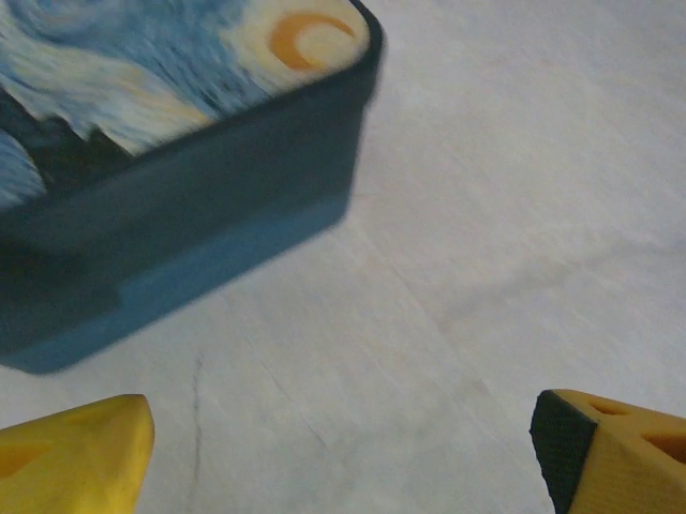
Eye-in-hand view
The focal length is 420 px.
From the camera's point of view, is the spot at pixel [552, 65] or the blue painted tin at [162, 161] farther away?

spot at pixel [552, 65]

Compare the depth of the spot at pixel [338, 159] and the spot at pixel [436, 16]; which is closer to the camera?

spot at pixel [338, 159]

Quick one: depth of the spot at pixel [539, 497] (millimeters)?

127

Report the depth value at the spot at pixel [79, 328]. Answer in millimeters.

116

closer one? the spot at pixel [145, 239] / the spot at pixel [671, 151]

spot at pixel [145, 239]

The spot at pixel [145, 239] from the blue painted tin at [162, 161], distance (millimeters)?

25

